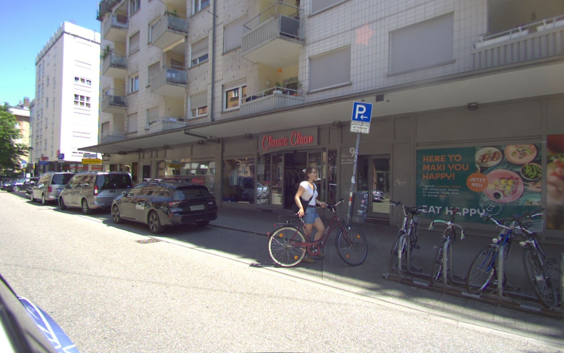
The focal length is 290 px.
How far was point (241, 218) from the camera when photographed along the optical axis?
36.6ft

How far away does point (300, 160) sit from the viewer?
17.6m

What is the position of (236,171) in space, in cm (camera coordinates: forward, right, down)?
(1403, -197, -21)

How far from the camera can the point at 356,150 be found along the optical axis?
32.4 ft

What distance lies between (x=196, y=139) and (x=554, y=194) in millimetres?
13687

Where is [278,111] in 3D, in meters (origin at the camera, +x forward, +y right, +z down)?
(9.66, 0.04, -2.03)

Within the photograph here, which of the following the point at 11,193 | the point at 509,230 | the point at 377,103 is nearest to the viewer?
the point at 377,103

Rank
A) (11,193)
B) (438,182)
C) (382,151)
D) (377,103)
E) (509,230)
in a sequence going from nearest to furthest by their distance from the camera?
(377,103)
(509,230)
(438,182)
(382,151)
(11,193)

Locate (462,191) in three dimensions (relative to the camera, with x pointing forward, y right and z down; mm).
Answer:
(7805, 4925, 401)

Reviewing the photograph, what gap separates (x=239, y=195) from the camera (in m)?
15.1

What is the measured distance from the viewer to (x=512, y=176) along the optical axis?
23.4 feet

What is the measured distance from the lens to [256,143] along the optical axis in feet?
42.7

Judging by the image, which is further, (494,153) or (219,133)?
(219,133)

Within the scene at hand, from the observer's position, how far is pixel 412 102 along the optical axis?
26.0 ft

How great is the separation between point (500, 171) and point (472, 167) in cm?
58

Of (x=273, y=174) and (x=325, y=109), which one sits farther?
(x=273, y=174)

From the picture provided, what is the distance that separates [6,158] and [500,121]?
61.0 meters

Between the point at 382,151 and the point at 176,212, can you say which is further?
the point at 382,151

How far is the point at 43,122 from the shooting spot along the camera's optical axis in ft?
133

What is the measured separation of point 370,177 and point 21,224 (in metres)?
11.6

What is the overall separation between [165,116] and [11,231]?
420 inches

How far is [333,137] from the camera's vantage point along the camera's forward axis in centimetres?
1044

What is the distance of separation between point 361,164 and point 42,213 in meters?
14.3
